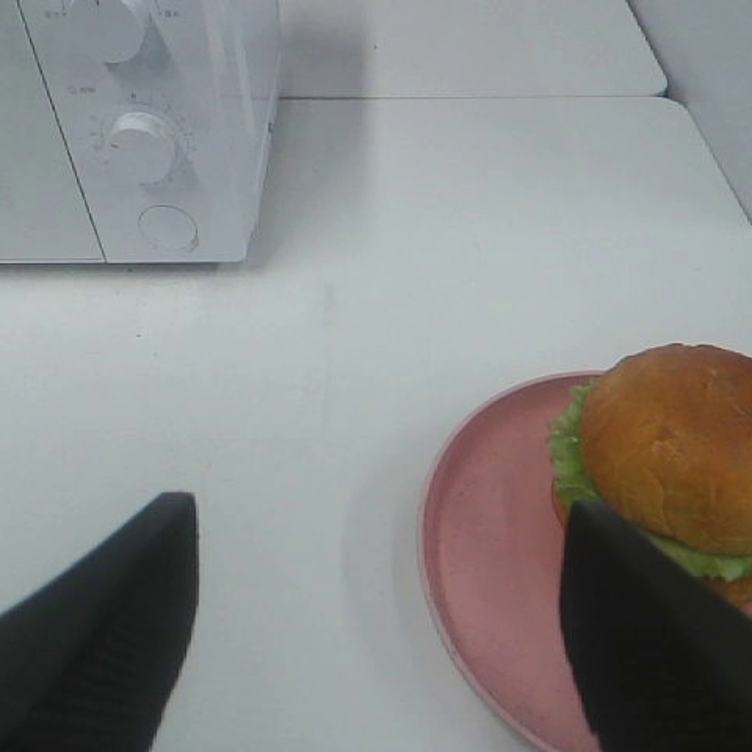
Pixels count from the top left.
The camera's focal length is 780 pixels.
After a 0.1 metres push forward along its pointing axis, is the end effector still shy of the burger at (x=702, y=455)? Answer in JSON.
Answer: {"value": true}
Looking at the image, does the burger at (x=702, y=455) sit to the right of the end effector? Answer in JSON.
Answer: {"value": true}
